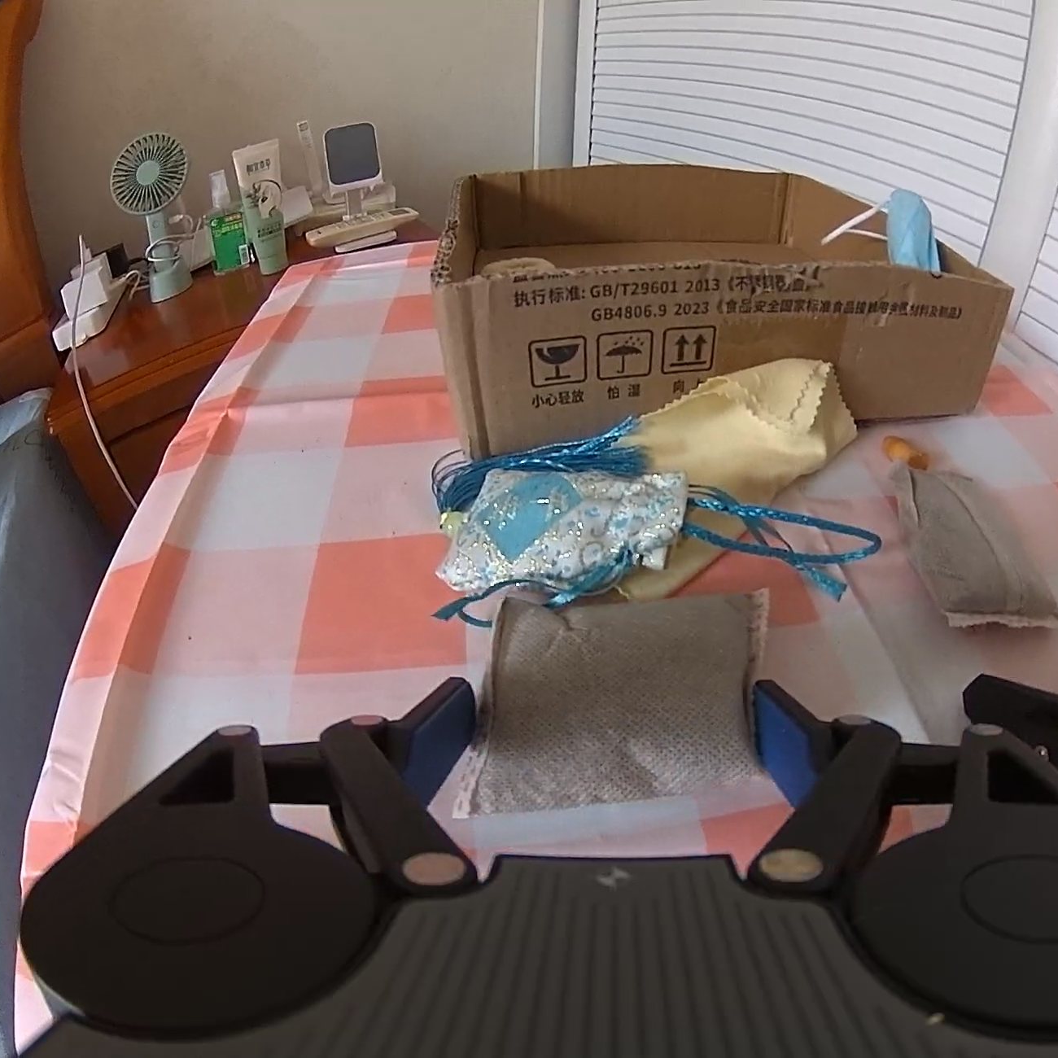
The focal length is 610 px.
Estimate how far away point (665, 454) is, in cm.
22.8
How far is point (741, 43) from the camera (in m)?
0.54
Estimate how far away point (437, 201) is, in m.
0.86
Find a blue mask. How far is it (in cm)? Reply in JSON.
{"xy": [913, 229], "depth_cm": 24.5}
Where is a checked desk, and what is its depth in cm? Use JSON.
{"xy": [327, 456], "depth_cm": 23.5}
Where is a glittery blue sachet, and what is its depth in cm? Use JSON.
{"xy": [563, 534], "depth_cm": 17.7}
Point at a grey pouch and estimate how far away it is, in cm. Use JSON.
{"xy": [616, 717], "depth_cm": 14.1}
